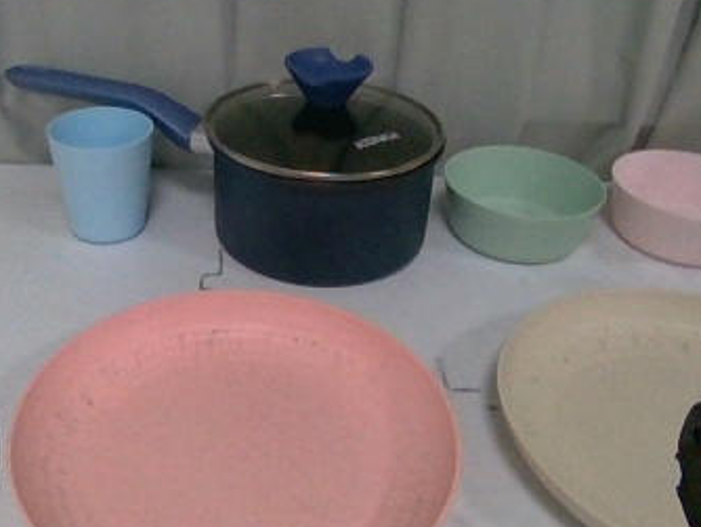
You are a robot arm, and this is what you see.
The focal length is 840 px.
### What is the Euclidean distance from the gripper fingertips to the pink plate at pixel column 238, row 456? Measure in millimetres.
353 millimetres.

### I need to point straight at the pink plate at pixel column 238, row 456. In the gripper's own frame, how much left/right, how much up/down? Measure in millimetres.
12 millimetres left, 253 millimetres down.

